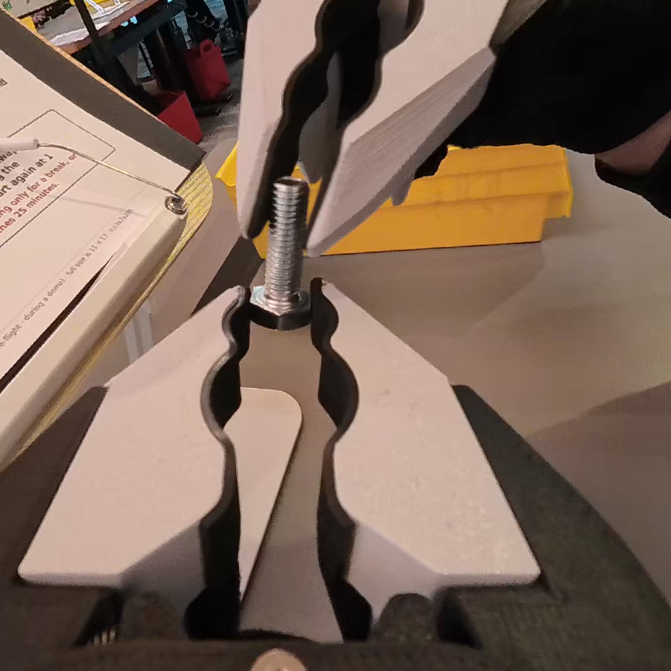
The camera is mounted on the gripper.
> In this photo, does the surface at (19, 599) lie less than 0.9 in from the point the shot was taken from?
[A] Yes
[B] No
[B]
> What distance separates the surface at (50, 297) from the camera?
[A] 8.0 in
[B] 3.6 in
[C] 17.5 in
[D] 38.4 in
[A]
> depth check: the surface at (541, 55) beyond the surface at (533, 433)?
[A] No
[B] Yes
[A]
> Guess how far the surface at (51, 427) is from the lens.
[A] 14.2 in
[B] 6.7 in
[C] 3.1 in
[C]
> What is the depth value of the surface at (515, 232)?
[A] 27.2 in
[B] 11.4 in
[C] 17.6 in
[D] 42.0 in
[C]
